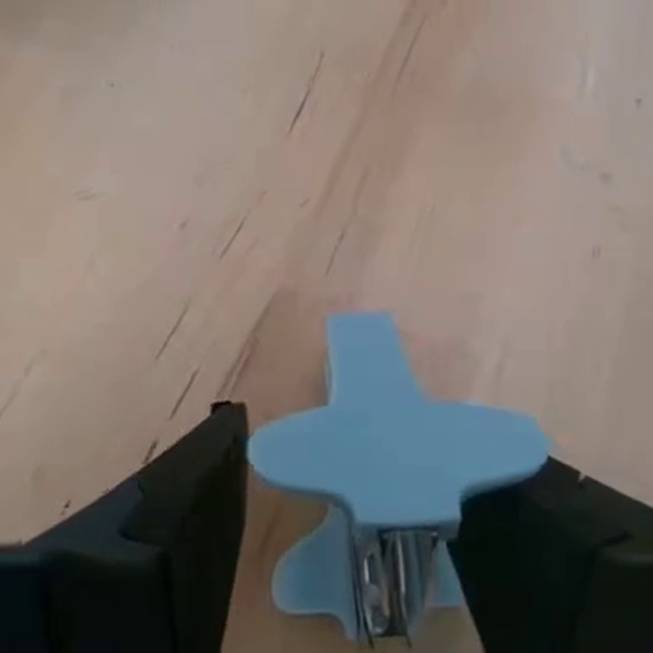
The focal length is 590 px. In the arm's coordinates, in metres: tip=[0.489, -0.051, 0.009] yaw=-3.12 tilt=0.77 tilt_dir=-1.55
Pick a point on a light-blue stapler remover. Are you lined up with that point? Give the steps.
Light-blue stapler remover: pixel (392, 463)
Where the gripper would land if lowered vertically: (342, 434)
Offset right in the image: about 0.004 m
Offset up in the image: about -0.012 m
Image right, in the arm's axes = (cos(yaw), sin(yaw)) = (cos(-3.12), sin(-3.12)) = (-1.000, -0.022)
Image up, in the arm's axes = (-sin(yaw), cos(yaw)) = (0.022, -1.000)
Move = offset right * image right + offset up * image up = 0.004 * (-1.000, -0.022) + (-0.012) * (0.022, -1.000) = (-0.004, 0.012) m
Target = tip + move = (0.489, -0.051) + (-0.004, 0.012) = (0.485, -0.039) m
Distance to move = sqrt((-0.004)^2 + 0.012^2) = 0.013 m
Lined up (within 0.02 m)? 0.013 < 0.02, so yes
